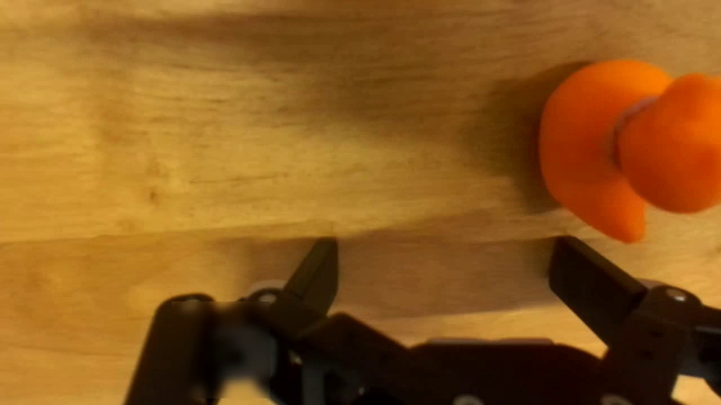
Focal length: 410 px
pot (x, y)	not in frame
distance from camera to the point at (372, 310) (cm)	16.3
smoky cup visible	false
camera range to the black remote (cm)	black remote not found
duck (x, y)	(597, 140)
